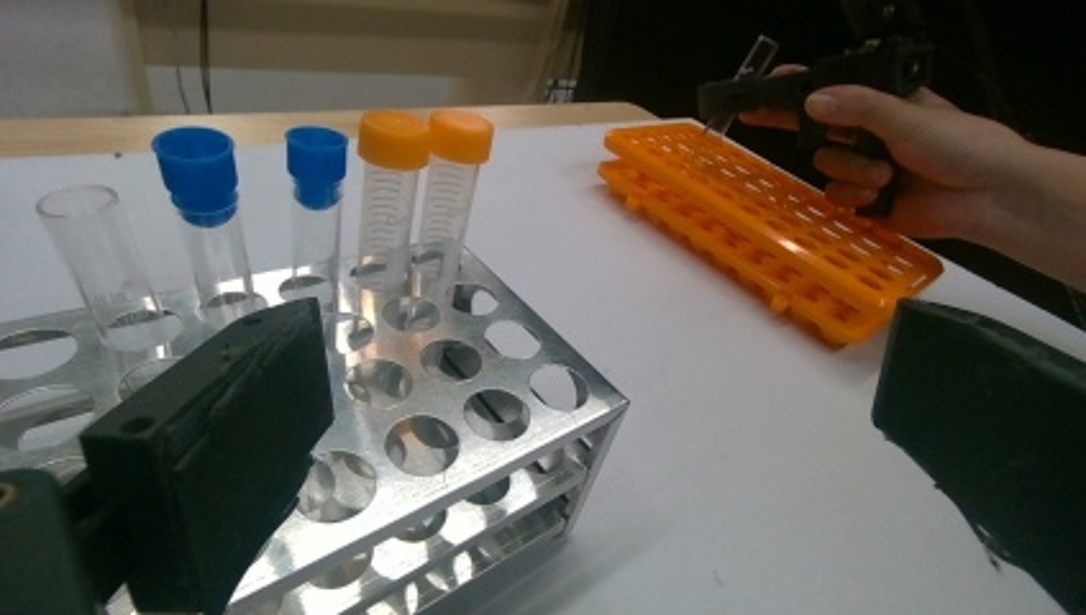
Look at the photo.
how wide the blue cap at (x=313, y=144) is? Reply in plain English. The physical width of the blue cap at (x=313, y=144) comes out to 1.5 centimetres.
How long is it, the blue cap at (x=313, y=144)? Reply in plain English. Tip to tip, the blue cap at (x=313, y=144) measures about 2.3 centimetres.
If you measured straight from the blue cap at (x=313, y=144) to the orange-capped tube at (x=462, y=131) with a ruler, what would you get? Reply in plain English. The segment joining the blue cap at (x=313, y=144) and the orange-capped tube at (x=462, y=131) has a length of 4.3 centimetres.
